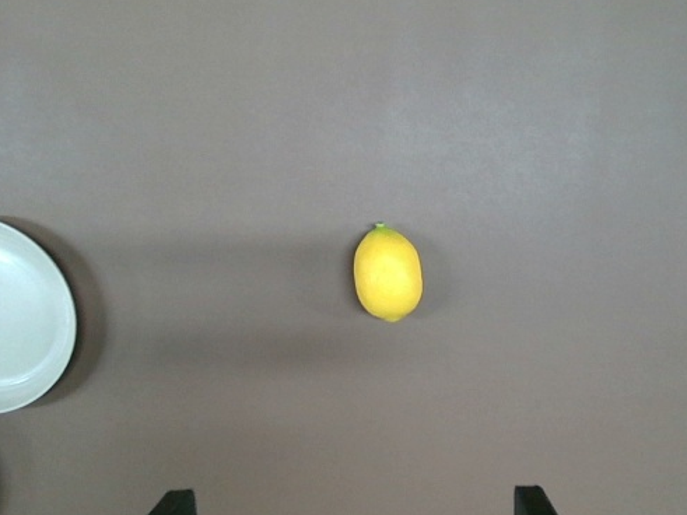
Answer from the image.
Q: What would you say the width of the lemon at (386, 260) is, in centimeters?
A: 6.1
